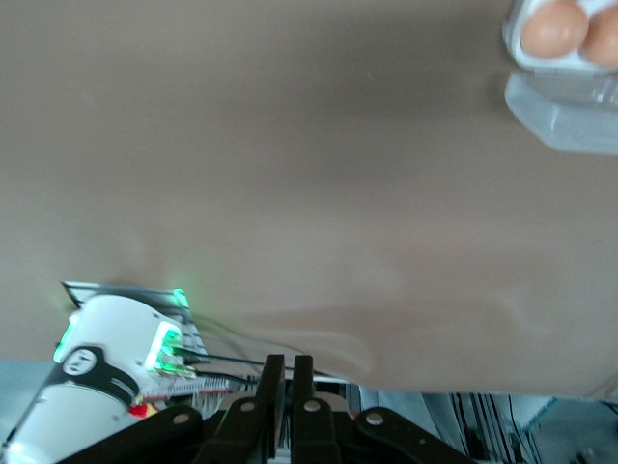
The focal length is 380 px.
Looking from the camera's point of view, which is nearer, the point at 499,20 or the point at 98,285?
the point at 499,20

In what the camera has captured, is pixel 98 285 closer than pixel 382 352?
Yes

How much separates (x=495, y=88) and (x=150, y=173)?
0.379m

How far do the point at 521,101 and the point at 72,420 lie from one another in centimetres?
61.9

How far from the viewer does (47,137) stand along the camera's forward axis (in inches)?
16.36

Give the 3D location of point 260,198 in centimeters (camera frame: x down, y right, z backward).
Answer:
(-4.5, -6.2, -45.3)

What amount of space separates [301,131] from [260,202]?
0.108 metres

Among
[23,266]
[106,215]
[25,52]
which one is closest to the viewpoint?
[25,52]

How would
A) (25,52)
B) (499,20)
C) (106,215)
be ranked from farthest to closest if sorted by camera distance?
(106,215)
(25,52)
(499,20)

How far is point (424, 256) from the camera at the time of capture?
500 millimetres

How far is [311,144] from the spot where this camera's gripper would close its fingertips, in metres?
0.286

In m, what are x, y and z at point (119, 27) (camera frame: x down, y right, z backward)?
(-0.189, -0.174, -0.335)

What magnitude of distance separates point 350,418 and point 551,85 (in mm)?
336

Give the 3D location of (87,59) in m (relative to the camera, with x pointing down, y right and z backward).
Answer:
(-0.170, -0.216, -0.356)

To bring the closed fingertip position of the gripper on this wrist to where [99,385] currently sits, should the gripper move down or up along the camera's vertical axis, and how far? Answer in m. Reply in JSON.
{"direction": "down", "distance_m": 0.141}

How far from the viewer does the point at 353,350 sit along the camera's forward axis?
2.177 ft

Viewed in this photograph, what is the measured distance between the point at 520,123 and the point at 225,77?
0.295m

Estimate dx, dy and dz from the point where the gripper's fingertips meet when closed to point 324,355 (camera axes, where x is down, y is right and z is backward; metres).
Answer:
(0.155, 0.034, -0.519)

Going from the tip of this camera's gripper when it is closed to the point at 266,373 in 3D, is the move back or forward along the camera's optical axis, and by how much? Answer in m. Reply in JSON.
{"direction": "back", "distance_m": 0.021}

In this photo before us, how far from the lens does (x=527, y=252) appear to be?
1.580ft

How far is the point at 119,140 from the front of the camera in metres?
0.412

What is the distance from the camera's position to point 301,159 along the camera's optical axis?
41.4 centimetres

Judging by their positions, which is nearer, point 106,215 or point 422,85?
point 422,85

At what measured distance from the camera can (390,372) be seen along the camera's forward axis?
2.319ft

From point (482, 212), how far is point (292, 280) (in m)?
0.271

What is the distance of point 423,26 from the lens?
0.320 meters

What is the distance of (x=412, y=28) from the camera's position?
1.054 ft
